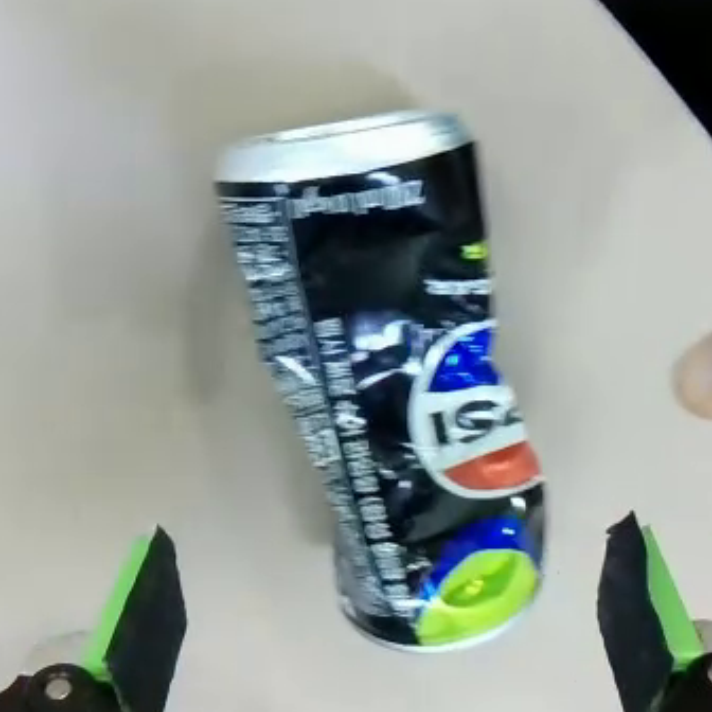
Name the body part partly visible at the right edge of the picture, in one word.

Finger

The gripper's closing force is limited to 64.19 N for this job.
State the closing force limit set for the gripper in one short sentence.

The closing force limit is 64.19 N.

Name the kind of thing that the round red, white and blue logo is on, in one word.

Can

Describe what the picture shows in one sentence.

A dented black Pepsi can lies on a pale surface between two black and green gripper fingers, with a bit of a person's fingertip at the right edge.

Does the can at <393, 403> measure less than 0.02 m from side to side? Reply YES or NO.

NO.

